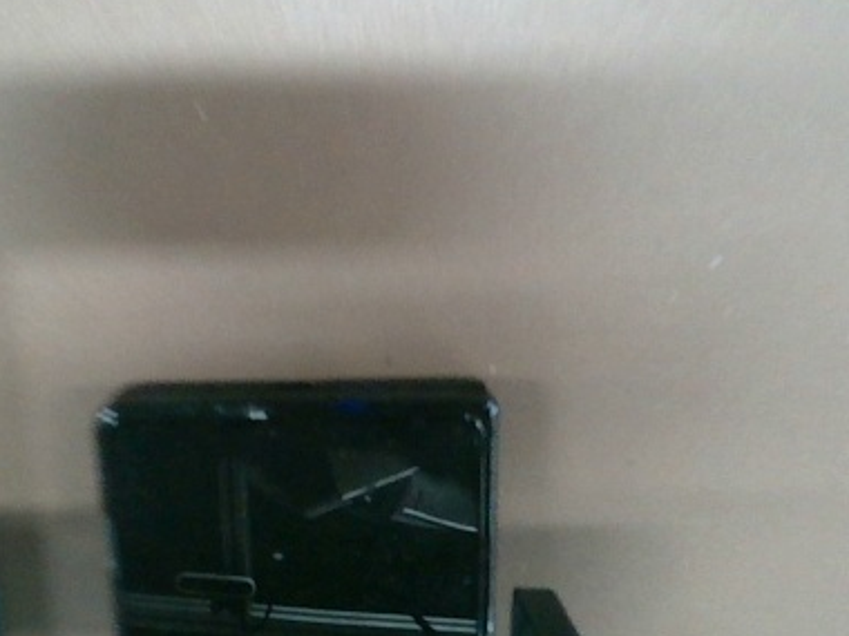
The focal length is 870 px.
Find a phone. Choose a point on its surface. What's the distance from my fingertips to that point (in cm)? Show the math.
Where the fingertips would meet: at (266, 608), depth ≈ 16.4 cm
Phone: at (300, 525), depth ≈ 14.9 cm
Forward = object depth - fingertip depth = 14.9 - 16.4 = -1.5 cm
Right of the fingertips ≈ 0.7 cm
Down from the fingertips ≈ -2.0 cm
Straight-line distance = √(forward² + right² + down²) = √((-1.5)² + 0.7² + (-2.0)²) = 2.6 cm
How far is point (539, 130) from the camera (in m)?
0.143
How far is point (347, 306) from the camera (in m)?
0.153
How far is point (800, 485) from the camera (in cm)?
15.8
